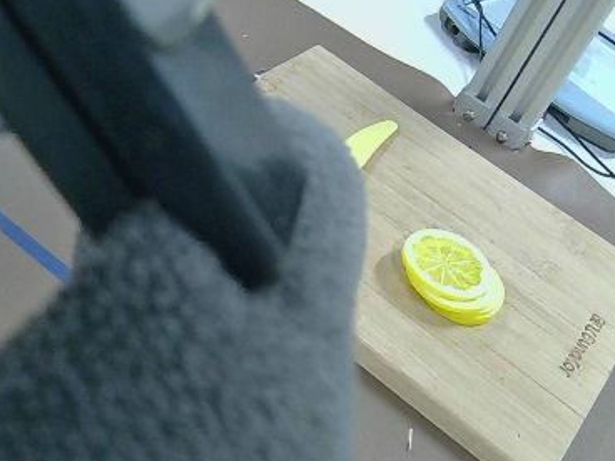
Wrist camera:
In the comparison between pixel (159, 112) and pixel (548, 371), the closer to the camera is pixel (159, 112).
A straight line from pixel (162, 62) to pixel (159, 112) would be five millimetres long.
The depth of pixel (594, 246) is five hundred eighty-seven millimetres.
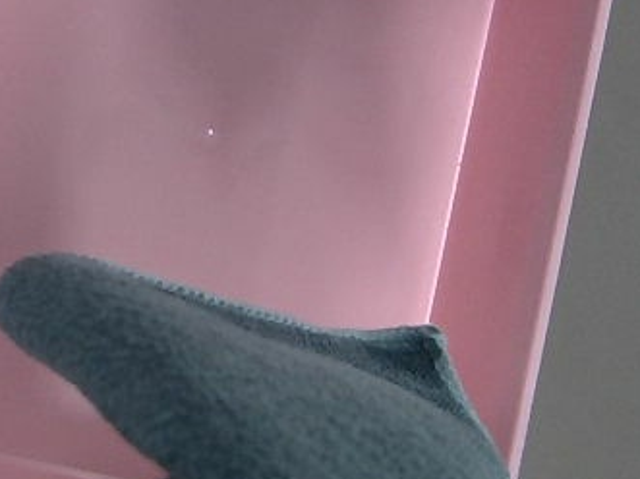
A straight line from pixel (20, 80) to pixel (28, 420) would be one hundred forty-eight millimetres long.
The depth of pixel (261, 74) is three hundred ninety-three millimetres.
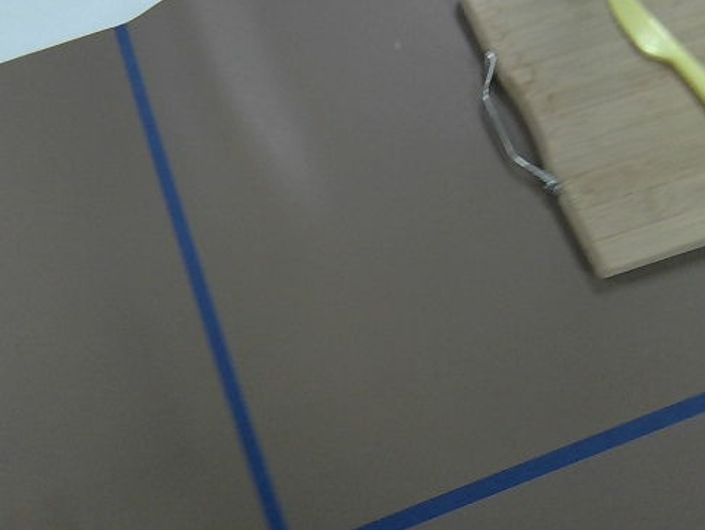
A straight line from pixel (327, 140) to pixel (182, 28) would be one hundred forty-nine millimetres long.
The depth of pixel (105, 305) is four hundred thirty-eight millimetres.
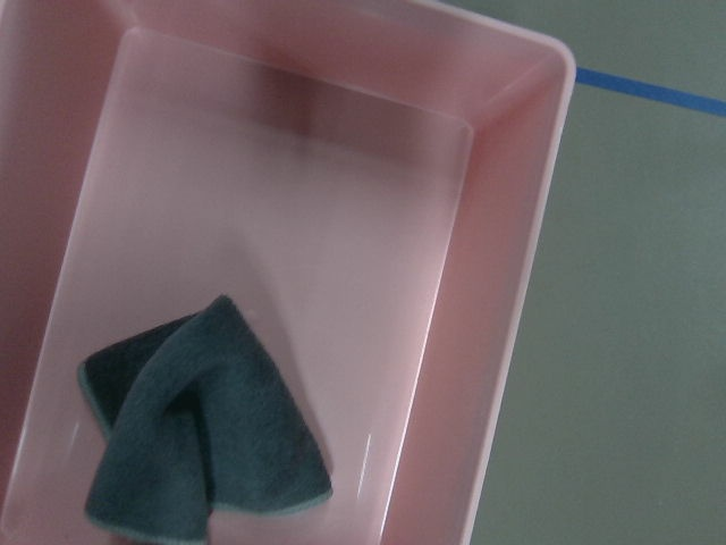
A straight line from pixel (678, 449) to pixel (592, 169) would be two hundred two millimetres long.
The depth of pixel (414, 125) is three hundred thirty-three millimetres.
